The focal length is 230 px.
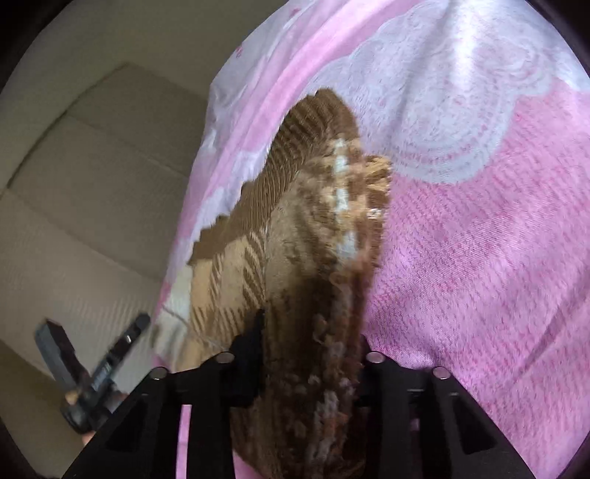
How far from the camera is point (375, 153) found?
87mm

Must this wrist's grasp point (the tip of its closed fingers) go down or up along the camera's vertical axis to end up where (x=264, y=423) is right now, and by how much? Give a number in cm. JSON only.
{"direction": "down", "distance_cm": 3.2}

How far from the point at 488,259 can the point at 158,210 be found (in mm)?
1777

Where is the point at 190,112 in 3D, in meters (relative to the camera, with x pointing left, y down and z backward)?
(1.043, -1.376, -1.720)

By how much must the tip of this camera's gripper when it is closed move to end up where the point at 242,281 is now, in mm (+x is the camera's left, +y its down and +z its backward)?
(36, -18, -12)

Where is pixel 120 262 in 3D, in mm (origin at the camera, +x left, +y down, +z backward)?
(1177, 65, -1168)

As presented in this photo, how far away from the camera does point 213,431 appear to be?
0.042 m

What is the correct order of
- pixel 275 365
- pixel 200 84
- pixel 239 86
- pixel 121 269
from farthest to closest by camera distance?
1. pixel 200 84
2. pixel 121 269
3. pixel 239 86
4. pixel 275 365

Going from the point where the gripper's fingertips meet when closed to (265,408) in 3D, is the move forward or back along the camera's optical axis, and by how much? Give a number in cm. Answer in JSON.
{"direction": "back", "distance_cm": 5.6}

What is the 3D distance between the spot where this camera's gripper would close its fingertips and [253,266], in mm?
39

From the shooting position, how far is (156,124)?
4.845 ft

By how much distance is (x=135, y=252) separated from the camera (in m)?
1.255

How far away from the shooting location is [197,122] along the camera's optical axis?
176.0cm

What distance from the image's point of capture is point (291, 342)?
74 mm

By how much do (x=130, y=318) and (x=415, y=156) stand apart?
161.6cm

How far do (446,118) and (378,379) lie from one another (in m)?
0.093

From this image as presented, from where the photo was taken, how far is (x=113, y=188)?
120.2 centimetres

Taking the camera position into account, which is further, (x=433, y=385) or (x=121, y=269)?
(x=121, y=269)

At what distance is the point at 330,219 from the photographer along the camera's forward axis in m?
0.069

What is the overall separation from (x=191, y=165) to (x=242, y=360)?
1.971 metres

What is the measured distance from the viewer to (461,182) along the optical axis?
0.056 metres

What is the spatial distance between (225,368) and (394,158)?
102 mm

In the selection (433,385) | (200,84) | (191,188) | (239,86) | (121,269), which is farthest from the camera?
(200,84)

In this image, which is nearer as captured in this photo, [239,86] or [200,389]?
[200,389]

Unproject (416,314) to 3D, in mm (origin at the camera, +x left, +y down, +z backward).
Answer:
(-41, 21, -68)

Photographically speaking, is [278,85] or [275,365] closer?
[275,365]

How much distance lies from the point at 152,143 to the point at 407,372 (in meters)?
2.090
